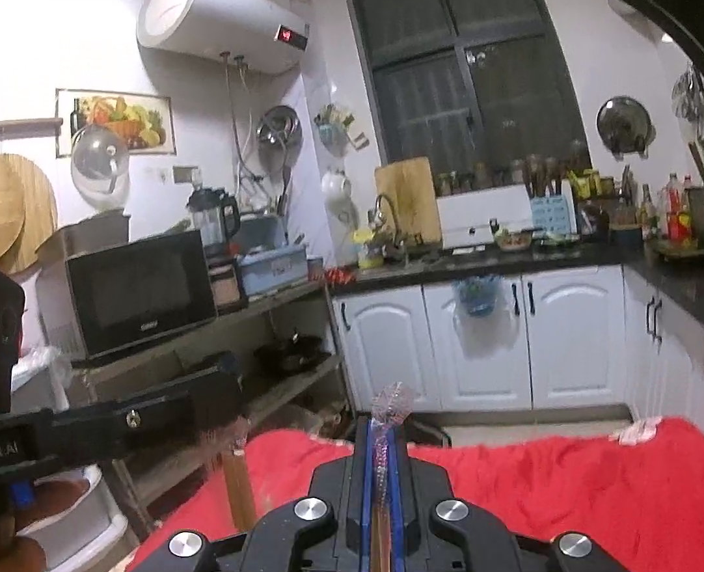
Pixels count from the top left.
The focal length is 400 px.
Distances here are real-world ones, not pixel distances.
the spot at pixel (190, 157) to the spot at pixel (414, 30) straight line ... 155 centimetres
the spot at pixel (543, 105) observed depth ... 185 centimetres
the spot at pixel (92, 97) camera range ... 120 centimetres
distance camera to the spot at pixel (609, 140) ... 161 centimetres
